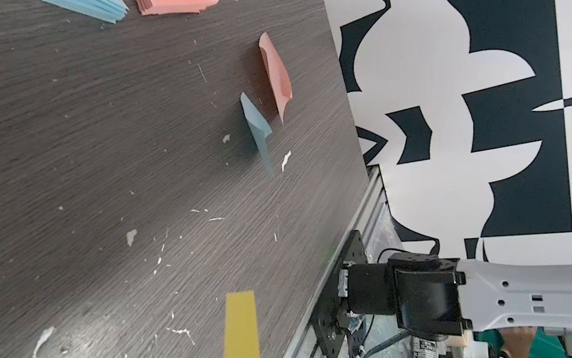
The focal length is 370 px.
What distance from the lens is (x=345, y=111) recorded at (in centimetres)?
65.6

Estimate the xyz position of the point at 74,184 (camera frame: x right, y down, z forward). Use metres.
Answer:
(-0.121, 0.003, 0.197)

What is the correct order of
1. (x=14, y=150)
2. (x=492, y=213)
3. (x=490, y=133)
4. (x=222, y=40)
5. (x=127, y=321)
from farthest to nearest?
1. (x=492, y=213)
2. (x=490, y=133)
3. (x=222, y=40)
4. (x=127, y=321)
5. (x=14, y=150)

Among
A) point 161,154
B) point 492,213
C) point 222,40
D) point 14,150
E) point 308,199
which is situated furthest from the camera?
point 492,213

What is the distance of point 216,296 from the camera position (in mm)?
292

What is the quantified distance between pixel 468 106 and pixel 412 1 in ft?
0.621

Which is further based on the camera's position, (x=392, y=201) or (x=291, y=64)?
(x=392, y=201)

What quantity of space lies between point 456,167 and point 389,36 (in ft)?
0.826

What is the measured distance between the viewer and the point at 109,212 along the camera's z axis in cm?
21.4

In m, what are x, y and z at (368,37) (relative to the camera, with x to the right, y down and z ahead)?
(0.139, -0.230, 0.700)

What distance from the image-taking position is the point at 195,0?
29.4 cm

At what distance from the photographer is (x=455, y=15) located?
25.43 inches

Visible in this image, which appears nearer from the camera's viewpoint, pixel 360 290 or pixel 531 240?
pixel 360 290

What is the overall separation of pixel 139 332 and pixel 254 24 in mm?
319

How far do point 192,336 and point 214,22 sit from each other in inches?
10.15

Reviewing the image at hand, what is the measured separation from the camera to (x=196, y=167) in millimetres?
293

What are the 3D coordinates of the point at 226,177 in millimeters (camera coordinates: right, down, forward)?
(-55, -1, 328)

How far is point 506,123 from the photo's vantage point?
678 mm

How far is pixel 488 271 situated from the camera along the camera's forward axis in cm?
41.1

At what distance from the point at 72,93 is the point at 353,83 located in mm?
600

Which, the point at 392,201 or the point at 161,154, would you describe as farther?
the point at 392,201

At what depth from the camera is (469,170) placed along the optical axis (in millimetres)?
725

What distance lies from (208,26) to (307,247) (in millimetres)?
256
